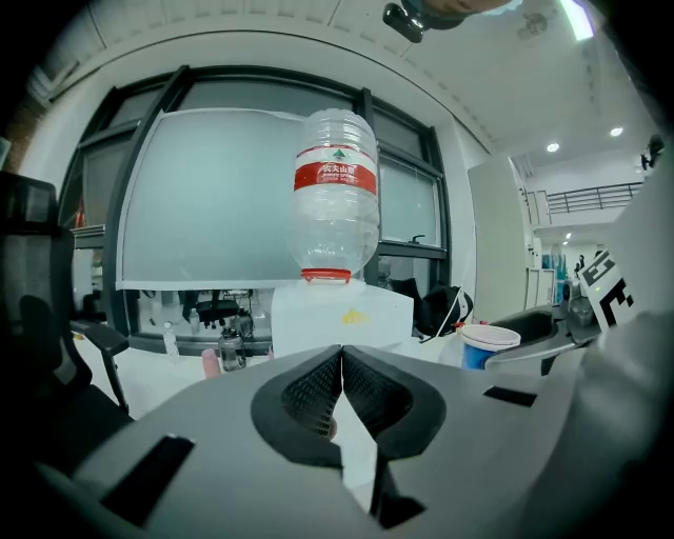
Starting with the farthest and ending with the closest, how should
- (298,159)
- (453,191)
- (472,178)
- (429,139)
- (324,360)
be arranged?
(429,139) > (453,191) > (472,178) > (298,159) > (324,360)

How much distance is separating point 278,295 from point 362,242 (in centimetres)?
20.3

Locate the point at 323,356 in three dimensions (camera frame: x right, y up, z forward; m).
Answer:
(-0.009, -0.049, 0.082)

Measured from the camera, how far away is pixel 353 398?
81 millimetres

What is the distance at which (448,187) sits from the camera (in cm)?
129.1

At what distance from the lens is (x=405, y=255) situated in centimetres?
115.6

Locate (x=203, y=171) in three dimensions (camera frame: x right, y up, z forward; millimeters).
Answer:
(-788, 573, 670)

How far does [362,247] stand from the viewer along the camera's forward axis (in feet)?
1.12

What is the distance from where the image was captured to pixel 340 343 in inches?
10.49

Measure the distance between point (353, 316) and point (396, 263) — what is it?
1.32 meters

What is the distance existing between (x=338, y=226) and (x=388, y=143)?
1236 millimetres

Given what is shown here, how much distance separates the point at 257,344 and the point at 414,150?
2.22m

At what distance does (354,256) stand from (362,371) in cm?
27.7

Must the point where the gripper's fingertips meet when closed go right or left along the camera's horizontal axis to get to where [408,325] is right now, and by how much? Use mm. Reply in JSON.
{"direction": "right", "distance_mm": 144}

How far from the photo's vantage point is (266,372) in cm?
6.3

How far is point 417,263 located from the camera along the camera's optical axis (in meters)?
1.50

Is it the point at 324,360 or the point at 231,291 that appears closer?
the point at 324,360

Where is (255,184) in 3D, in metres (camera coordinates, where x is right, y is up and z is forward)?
(-0.488, 0.494, 0.801)

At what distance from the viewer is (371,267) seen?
39.08 inches

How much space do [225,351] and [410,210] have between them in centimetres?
155.9

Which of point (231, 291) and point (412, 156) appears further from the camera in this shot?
point (412, 156)

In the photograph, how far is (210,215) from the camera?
71.5 centimetres

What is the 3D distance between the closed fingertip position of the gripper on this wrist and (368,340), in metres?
0.20

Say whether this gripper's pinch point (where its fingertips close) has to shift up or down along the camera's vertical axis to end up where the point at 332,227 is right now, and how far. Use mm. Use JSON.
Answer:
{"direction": "up", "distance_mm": 135}

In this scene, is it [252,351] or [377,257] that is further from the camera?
[377,257]

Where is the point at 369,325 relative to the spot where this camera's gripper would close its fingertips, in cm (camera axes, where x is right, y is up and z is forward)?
(4.8, -5.3, 17.7)

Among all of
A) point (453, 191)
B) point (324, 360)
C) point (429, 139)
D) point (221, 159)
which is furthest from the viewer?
point (429, 139)
